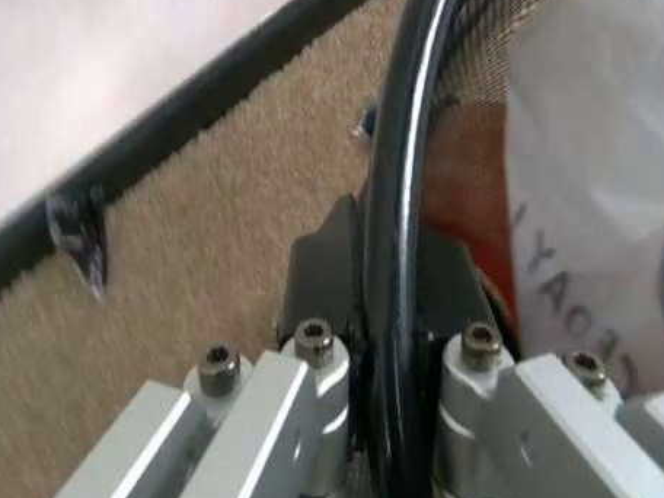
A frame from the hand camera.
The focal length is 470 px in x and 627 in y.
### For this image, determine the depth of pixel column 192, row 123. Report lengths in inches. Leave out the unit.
14.0

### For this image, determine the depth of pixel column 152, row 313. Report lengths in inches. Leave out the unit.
14.2

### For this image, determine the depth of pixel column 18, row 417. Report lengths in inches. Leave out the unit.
13.5

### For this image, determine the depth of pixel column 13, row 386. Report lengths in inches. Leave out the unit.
13.7

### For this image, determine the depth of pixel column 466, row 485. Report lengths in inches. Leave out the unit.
3.7

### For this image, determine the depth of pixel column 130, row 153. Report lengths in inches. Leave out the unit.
13.1

